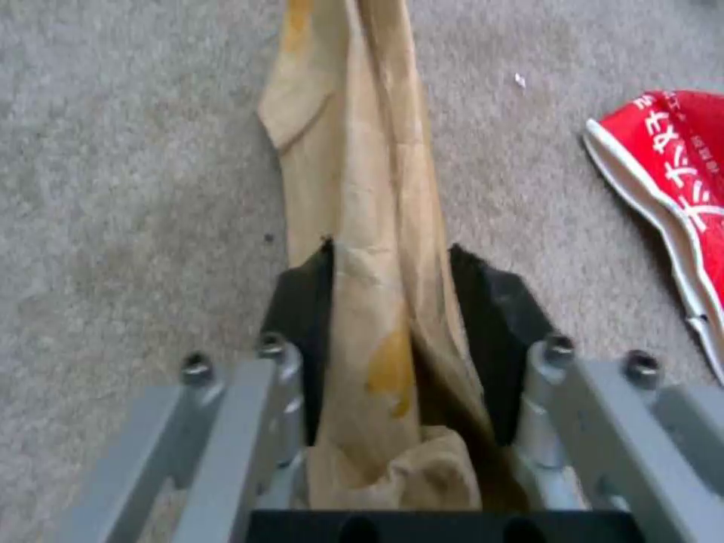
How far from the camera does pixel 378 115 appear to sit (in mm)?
132

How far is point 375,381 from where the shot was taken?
4.51 inches

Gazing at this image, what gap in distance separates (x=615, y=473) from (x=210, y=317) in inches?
4.71

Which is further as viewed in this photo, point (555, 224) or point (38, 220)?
point (555, 224)

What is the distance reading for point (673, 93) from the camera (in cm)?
23.9

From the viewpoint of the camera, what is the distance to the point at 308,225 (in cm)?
14.3

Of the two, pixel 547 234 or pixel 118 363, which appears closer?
pixel 118 363

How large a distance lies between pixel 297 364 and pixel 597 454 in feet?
0.198

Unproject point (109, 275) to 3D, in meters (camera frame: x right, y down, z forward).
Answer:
(-0.086, 0.001, 0.124)

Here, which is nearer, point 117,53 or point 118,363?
point 118,363

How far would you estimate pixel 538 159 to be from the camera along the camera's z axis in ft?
0.666

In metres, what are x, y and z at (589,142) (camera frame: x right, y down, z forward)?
(0.137, -0.058, 0.220)

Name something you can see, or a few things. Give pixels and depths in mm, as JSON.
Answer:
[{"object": "bag", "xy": [369, 226], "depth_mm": 120}]

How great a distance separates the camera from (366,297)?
11.7 cm

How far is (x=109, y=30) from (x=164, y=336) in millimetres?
96

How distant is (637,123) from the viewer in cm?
23.0

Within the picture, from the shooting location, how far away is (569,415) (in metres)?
0.077

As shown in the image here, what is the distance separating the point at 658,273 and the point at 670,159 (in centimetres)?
5.5
